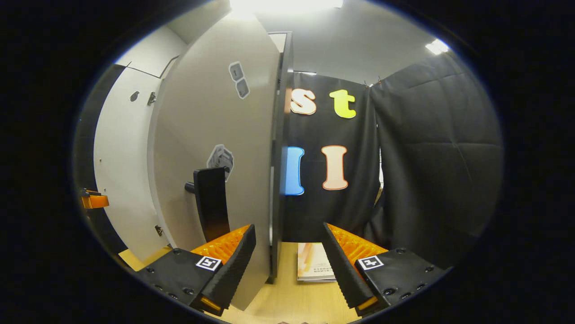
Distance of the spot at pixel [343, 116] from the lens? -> 91.5 cm.
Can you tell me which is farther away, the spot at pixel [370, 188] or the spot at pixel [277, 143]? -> The spot at pixel [370, 188].
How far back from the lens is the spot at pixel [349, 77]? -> 92.9 cm.
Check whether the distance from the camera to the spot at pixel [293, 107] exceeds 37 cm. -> Yes.
